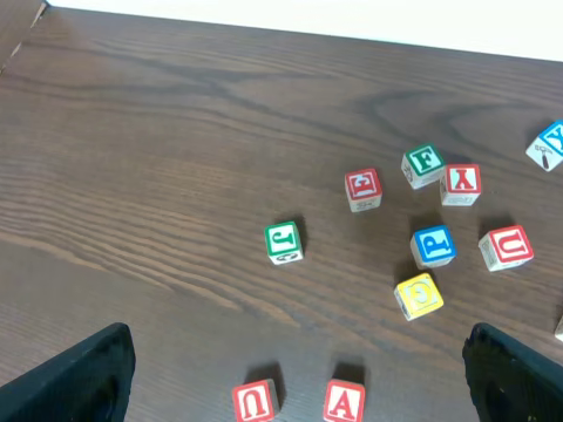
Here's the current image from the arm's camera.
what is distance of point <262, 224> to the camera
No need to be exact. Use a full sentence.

Relative to the camera, point <262, 224> sits at a depth of 403 mm.

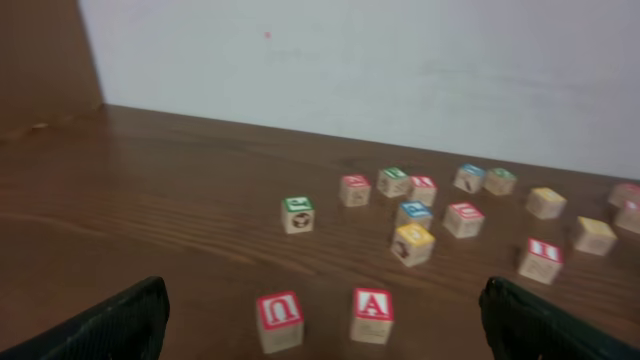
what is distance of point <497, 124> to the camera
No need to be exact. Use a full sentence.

Relative to the camera, point <497, 124> sits at a depth of 571 mm.

